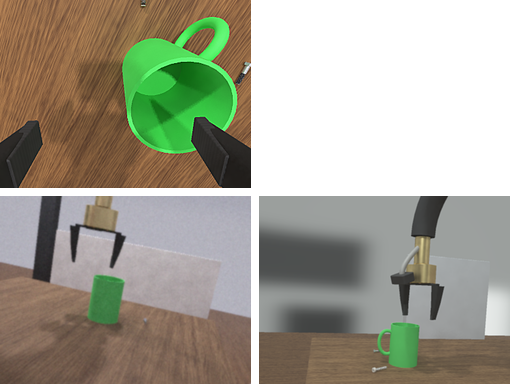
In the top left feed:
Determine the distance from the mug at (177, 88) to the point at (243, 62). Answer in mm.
Looks like 97 millimetres.
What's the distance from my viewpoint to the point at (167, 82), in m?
About 0.243 metres from the camera.
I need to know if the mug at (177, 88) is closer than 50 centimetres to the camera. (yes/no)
yes
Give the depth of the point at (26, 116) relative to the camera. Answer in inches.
The point at (26, 116) sits about 10.2 inches away.
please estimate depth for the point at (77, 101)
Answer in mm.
The camera is 253 millimetres from the point at (77, 101).
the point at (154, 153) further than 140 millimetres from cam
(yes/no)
yes
